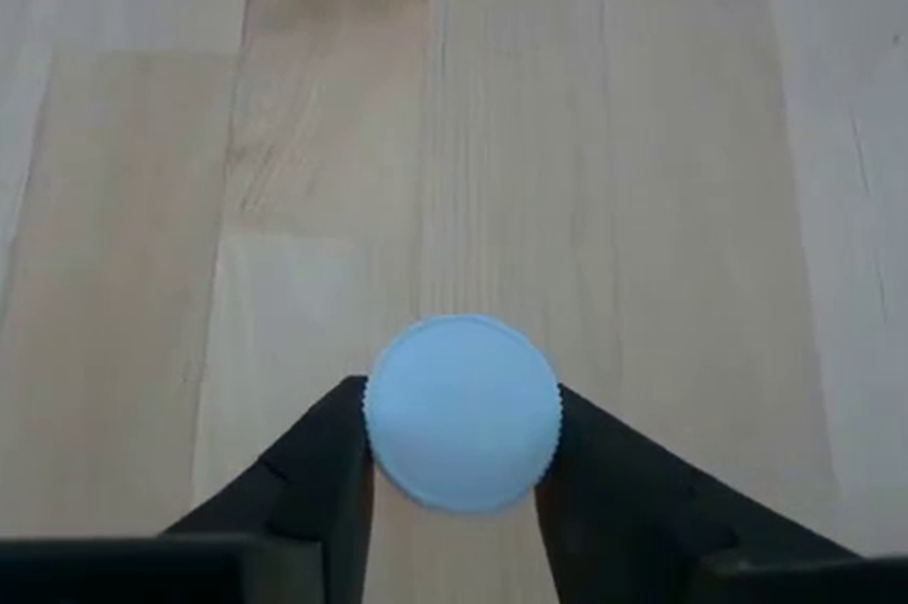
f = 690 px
the white cap near (462, 392) camera distance ... 8.9 cm
width across the white cap near (462, 392) ... 2.5 cm
